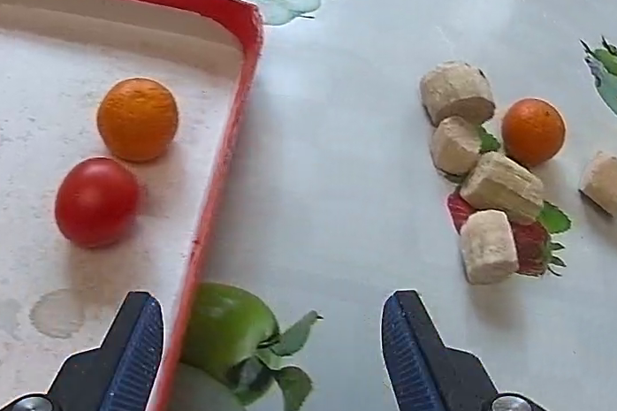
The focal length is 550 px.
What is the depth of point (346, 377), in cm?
19.2
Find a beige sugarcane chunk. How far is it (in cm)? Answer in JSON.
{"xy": [453, 88], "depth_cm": 26.1}
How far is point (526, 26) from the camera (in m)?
0.366
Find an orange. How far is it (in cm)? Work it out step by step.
Pixel: (138, 116)
Endpoints: (137, 78), (137, 162)
Size in pixels = 162 - 78 = 84 px
Real size ≈ 3.5 cm
Distance = focal length * real size / size in pixels = 550 * 3.5 / 84 = 22.9 cm
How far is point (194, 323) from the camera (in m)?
0.195
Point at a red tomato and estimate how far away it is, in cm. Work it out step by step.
Pixel: (99, 195)
Endpoints: (78, 245), (114, 160)
Size in pixels = sqrt((114 - 78)^2 + (245 - 160)^2) = 92 px
Real size ≈ 3.4 cm
Distance = focal length * real size / size in pixels = 550 * 3.4 / 92 = 20.3 cm
